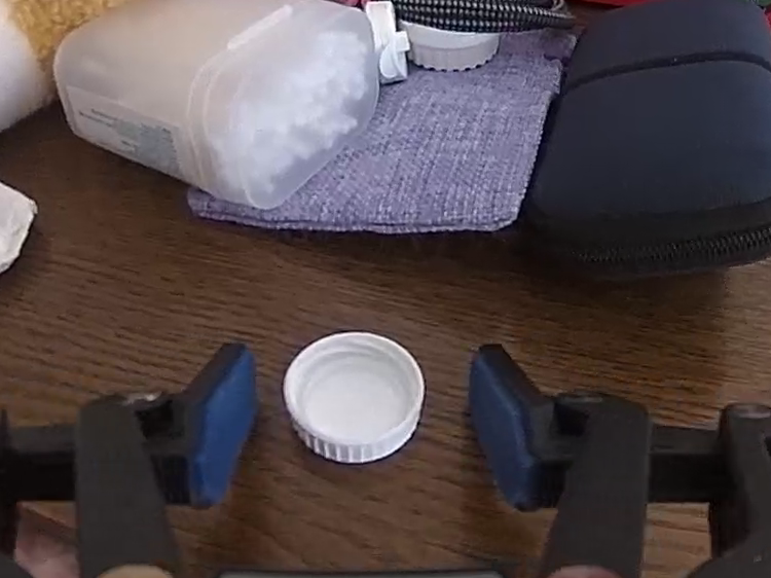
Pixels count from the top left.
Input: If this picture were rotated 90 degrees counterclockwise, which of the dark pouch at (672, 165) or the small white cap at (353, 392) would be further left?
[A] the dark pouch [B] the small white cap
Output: A
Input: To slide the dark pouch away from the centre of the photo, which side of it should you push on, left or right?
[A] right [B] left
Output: B
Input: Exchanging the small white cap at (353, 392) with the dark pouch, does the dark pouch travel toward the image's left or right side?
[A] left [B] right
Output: A
